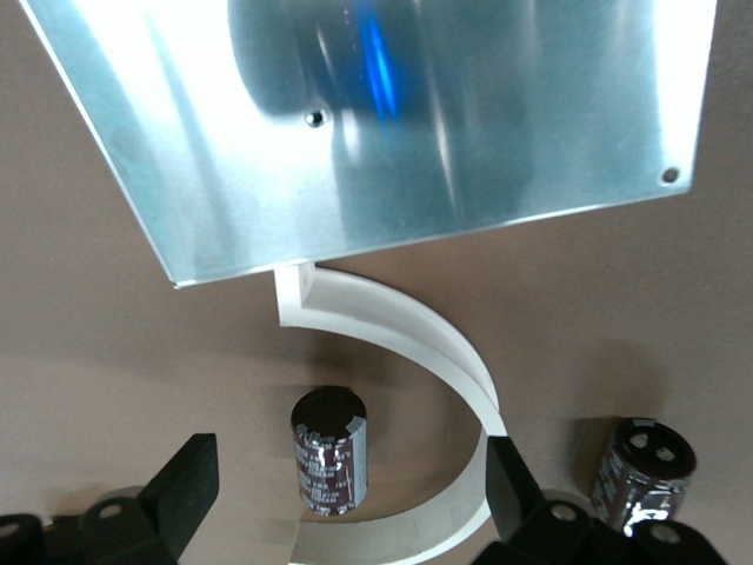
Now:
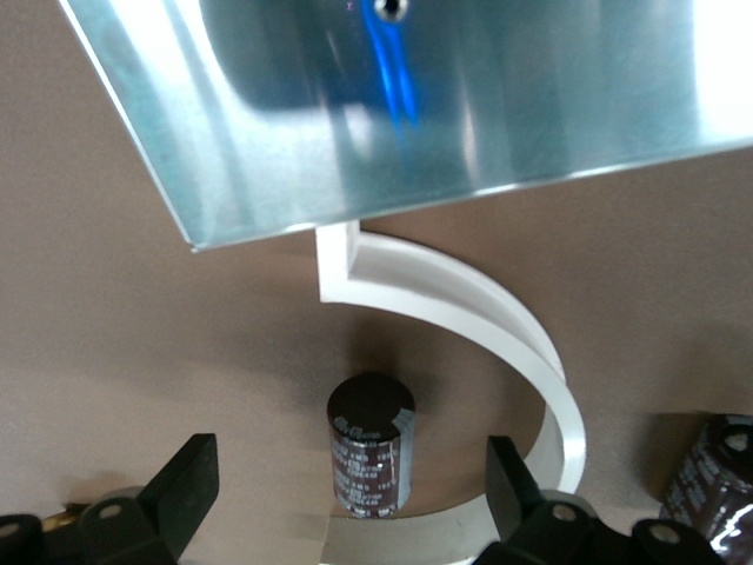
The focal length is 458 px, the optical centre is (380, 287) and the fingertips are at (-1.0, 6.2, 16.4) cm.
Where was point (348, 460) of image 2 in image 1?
[308, 462]
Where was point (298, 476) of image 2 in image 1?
[269, 482]
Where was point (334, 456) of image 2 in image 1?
[298, 459]
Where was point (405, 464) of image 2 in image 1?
[358, 465]
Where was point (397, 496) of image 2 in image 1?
[353, 494]
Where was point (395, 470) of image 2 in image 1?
[349, 470]
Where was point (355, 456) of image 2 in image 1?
[314, 457]
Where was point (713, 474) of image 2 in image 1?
[619, 469]
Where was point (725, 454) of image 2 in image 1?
[628, 451]
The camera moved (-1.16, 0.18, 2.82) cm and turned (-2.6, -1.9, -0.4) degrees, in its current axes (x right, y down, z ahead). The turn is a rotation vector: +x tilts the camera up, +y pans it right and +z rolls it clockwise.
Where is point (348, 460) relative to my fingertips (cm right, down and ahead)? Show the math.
Same point in image 1: (308, 462)
Lens distortion: small
Without the rotation = (308, 462) rotated by (2.6, 1.9, 0.4) degrees = (323, 437)
Shift in x = 323 − 348 = -25 px
Pixels from centre = 323 − 380 = -57 px
Depth = (focal length × move right − pixels from centre × move ahead) ÷ shift = (458 × (-1.16) − (-57) × 2.82) ÷ (-25) = (-531.28 − (-160.74)) ÷ (-25) = -370.54 ÷ (-25) = 14.8 cm
Right of the camera = (x − centre x) × depth ÷ focal length = (348 − 380) × 14.8 ÷ 458 = -1.0 cm
Down from the camera = (y − centre y) × depth ÷ focal length = (460 − 287) × 14.8 ÷ 458 = 5.6 cm
Offset = (right, down, depth) − fingertips = (-1.0, 5.6, 14.8) − (-1.0, 6.2, 16.4) = (0.0, -0.6, -1.6) cm
Between the fingers? yes
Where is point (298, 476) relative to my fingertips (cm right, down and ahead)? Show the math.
Same point in image 1: (269, 482)
Lens distortion: small
Without the rotation = (269, 482) rotated by (2.6, 1.9, 0.4) degrees = (286, 456)
Shift in y = 456 − 476 = -20 px
Pixels from centre = 456 − 287 = 169 px
Depth = (focal length × move down − pixels from centre × move ahead) ÷ shift = (458 × 0.18 − 169 × 2.82) ÷ (-20) = (82.44 − 476.58) ÷ (-20) = -394.14 ÷ (-20) = 19.7 cm
Right of the camera = (x − centre x) × depth ÷ focal length = (298 − 380) × 19.7 ÷ 458 = -3.5 cm
Down from the camera = (y − centre y) × depth ÷ focal length = (476 − 287) × 19.7 ÷ 458 = 8.1 cm
Offset = (right, down, depth) − fingertips = (-3.5, 8.1, 19.7) − (-1.0, 6.2, 16.4) = (-2.5, 1.9, 3.3) cm
Between the fingers? no
